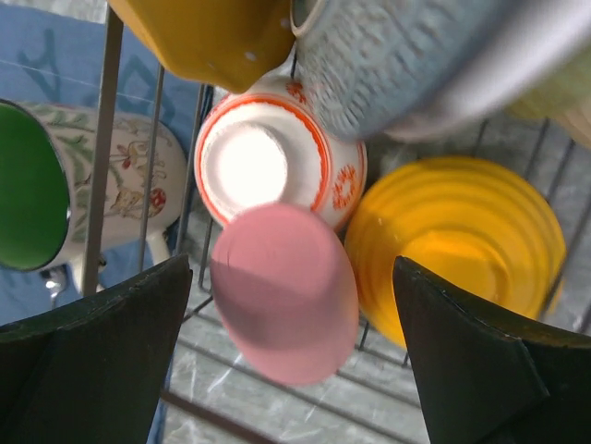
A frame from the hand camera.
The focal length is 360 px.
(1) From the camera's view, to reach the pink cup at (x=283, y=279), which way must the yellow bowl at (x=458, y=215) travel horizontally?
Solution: Left
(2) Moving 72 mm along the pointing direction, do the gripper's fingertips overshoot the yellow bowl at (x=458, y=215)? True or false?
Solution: True
